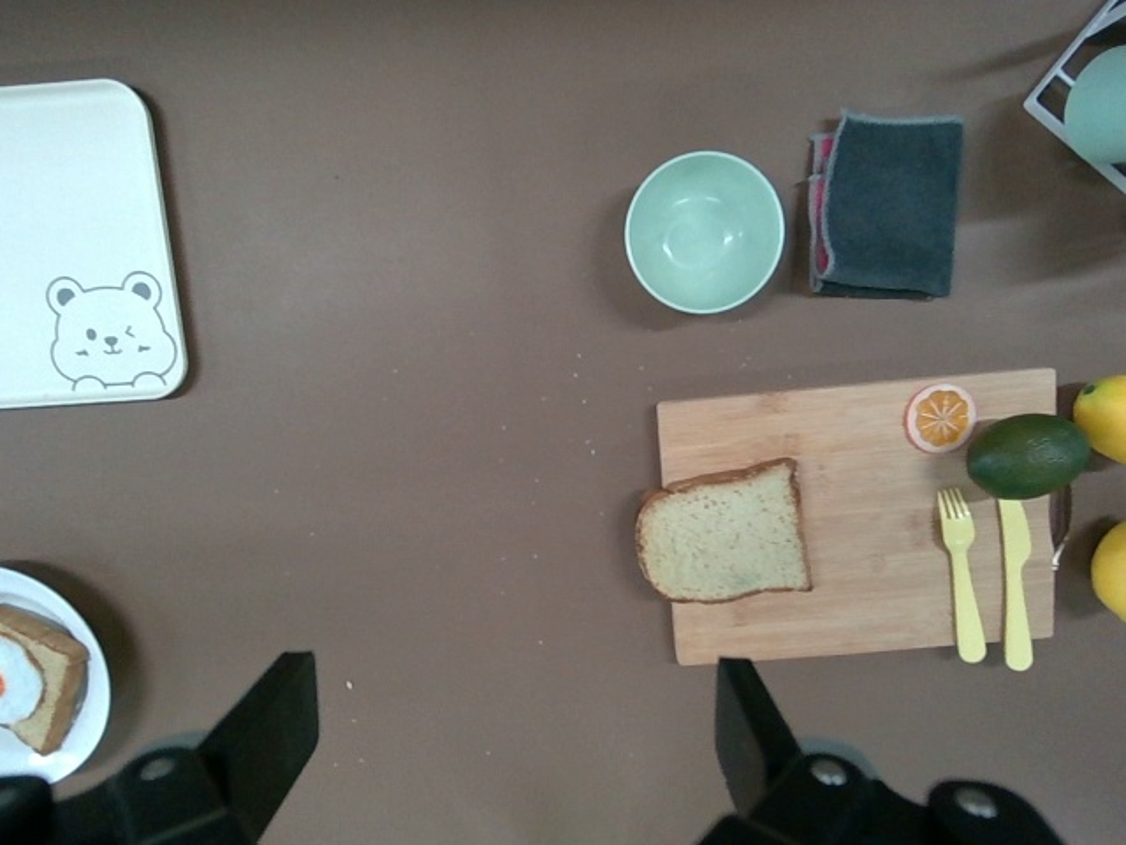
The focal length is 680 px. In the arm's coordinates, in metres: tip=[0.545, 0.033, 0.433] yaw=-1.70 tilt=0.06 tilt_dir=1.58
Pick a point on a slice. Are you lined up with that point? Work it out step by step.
Slice: pixel (716, 536)
Where the gripper would land: (578, 431)
Error right in the picture ~ 0.117 m
Error up in the picture ~ -0.085 m
Picture right, in the arm's axes = (cos(yaw), sin(yaw)) = (cos(-1.70), sin(-1.70)) = (-0.129, -0.992)
Picture up, in the arm's axes = (-sin(yaw), cos(yaw)) = (0.992, -0.129)
Move = error right * picture right + error up * picture up = 0.117 * (-0.129, -0.992) + (-0.085) * (0.992, -0.129) = (-0.099, -0.105) m
New position = tip + move = (0.545, 0.033) + (-0.099, -0.105) = (0.446, -0.072) m
Distance to move = sqrt((-0.099)**2 + (-0.105)**2) = 0.144 m
Lined up (within 0.02 m)? 0.144 >= 0.02, so no
